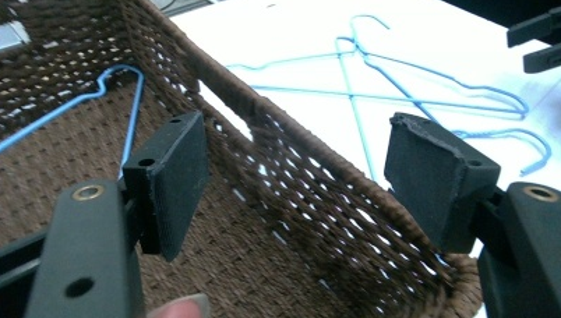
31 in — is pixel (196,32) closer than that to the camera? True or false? True.
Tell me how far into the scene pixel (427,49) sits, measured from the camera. About 17.9 in.
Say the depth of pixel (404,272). 6.1 in or so.
